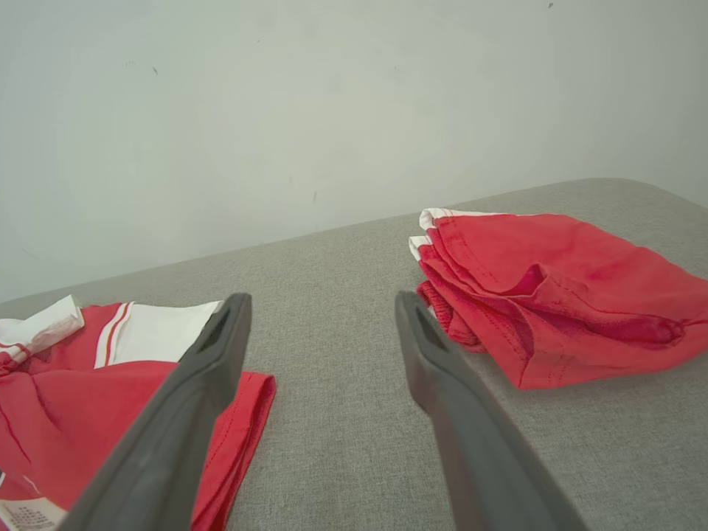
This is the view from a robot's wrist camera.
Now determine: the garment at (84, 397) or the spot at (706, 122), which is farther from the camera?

The spot at (706, 122)

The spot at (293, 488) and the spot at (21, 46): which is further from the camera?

The spot at (21, 46)

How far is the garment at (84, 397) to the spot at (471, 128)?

58.4 cm

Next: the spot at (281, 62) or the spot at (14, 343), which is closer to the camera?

The spot at (14, 343)

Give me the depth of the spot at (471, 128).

57.1 cm

